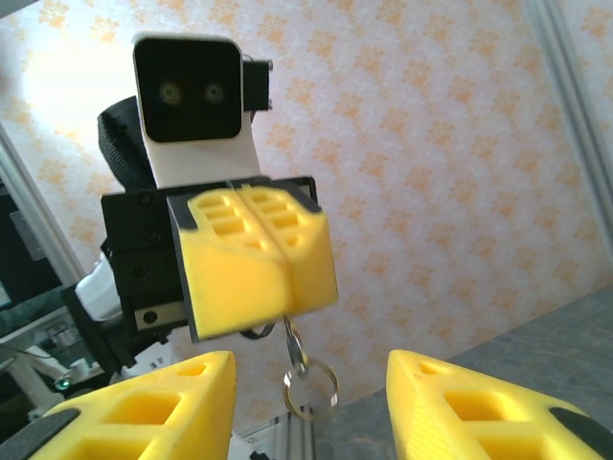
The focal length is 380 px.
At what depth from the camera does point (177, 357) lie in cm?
49.5

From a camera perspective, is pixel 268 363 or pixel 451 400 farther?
pixel 268 363

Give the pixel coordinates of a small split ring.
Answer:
[310,386]

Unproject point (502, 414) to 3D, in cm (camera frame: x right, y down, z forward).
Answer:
(3.5, 3.4, 6.7)

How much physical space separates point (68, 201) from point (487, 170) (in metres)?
0.823

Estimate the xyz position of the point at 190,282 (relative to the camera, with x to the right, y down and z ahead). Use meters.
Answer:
(-0.037, 0.017, 0.115)

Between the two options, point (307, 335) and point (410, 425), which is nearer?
point (410, 425)

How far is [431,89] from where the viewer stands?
71.9 centimetres

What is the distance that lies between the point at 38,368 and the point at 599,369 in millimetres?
1408

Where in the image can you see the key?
[290,335]

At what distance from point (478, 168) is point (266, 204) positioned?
27.82 inches

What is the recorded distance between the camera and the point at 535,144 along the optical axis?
742 millimetres

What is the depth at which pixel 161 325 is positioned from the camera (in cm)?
17.2

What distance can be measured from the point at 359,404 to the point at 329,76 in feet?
2.071

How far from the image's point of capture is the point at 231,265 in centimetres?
10.8

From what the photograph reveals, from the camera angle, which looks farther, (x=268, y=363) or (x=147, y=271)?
(x=268, y=363)

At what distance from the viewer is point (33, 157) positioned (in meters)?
0.704

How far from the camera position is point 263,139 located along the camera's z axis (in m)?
0.718

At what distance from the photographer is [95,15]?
67.8 centimetres
